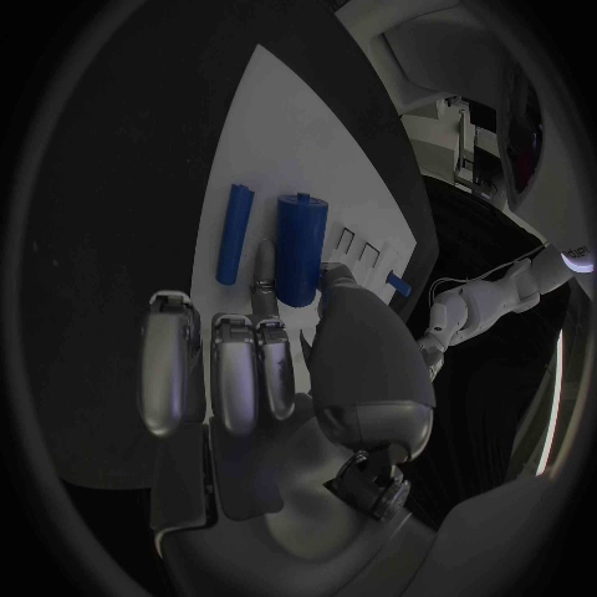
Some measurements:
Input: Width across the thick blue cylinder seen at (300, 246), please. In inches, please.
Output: The thick blue cylinder seen at (300, 246): about 1.3 inches.
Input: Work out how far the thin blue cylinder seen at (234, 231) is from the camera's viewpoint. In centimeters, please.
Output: Roughly 9.3 centimeters from the viewpoint.
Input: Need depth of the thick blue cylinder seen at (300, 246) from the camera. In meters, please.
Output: 0.107 meters.
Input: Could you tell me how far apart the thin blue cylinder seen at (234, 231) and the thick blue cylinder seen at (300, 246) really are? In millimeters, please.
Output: Best guess: 42 millimeters.
